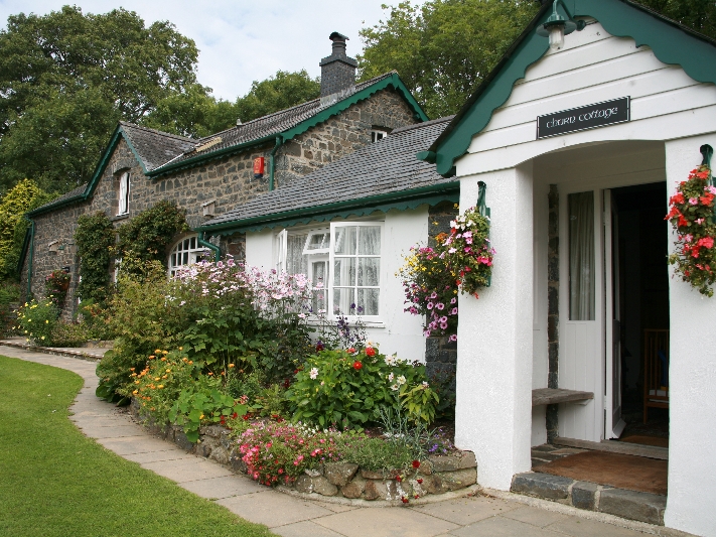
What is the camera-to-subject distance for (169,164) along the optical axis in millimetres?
15809

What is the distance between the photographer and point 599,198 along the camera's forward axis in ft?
21.3

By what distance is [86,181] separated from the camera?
35.9 m

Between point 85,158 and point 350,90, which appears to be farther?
point 85,158

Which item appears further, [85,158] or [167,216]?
[85,158]

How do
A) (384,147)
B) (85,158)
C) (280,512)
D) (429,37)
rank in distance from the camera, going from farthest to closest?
1. (85,158)
2. (429,37)
3. (384,147)
4. (280,512)

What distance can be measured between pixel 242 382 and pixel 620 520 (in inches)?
189

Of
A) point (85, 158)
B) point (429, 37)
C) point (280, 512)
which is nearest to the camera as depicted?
point (280, 512)

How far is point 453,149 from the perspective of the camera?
5.90 m

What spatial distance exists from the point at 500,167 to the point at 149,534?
4058 mm

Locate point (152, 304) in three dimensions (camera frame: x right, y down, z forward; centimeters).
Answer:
(-294, 52, 890)

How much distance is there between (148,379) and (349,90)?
9.92 metres

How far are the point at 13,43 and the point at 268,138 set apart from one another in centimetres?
3367

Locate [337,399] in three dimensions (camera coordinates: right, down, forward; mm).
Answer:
(-204, 1331, 6322)

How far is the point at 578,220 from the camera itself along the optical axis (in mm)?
6709

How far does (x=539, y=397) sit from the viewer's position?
237 inches

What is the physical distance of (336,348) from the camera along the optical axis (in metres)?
8.48

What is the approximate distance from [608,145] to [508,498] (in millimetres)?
3239

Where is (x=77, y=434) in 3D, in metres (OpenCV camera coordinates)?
(-3.24, 1.92, 7.19)

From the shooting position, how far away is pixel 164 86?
39905 mm

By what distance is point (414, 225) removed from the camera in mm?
7971

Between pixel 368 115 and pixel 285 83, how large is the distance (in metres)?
19.1

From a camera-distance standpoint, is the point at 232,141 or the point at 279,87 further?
the point at 279,87
